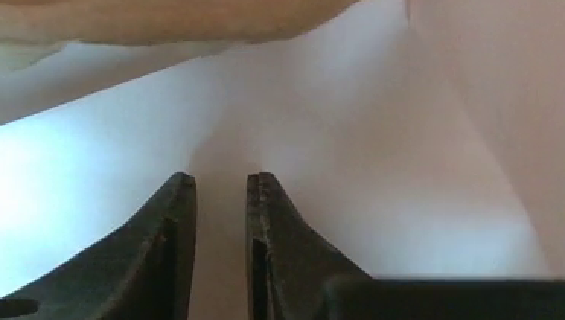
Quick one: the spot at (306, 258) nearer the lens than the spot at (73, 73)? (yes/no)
yes
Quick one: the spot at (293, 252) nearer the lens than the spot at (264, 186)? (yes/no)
yes
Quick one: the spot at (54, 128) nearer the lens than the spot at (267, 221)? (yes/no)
no
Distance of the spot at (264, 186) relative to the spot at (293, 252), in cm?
3.8
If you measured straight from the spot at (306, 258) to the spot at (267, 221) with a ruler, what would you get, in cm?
1.8
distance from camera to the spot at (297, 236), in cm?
10.4
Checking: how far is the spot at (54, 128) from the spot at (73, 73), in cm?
1.6
